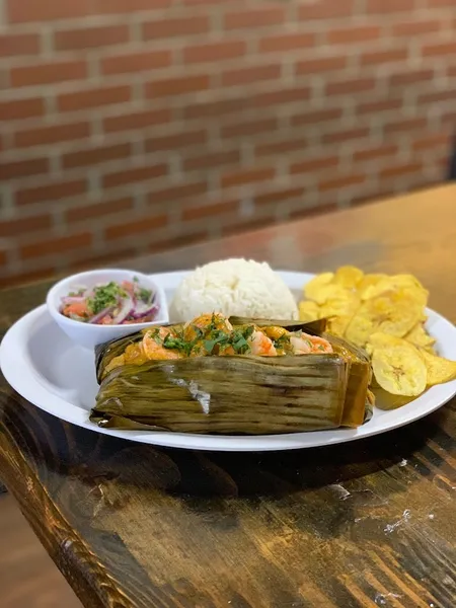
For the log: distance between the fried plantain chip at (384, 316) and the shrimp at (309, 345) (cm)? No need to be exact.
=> That's roughly 11 centimetres.
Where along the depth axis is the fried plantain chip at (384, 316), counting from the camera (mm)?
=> It's about 894 millimetres away.
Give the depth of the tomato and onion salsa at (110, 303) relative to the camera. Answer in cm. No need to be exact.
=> 89 centimetres.
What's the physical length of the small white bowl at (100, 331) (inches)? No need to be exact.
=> 3 inches.
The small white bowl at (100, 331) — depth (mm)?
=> It's 858 millimetres away.
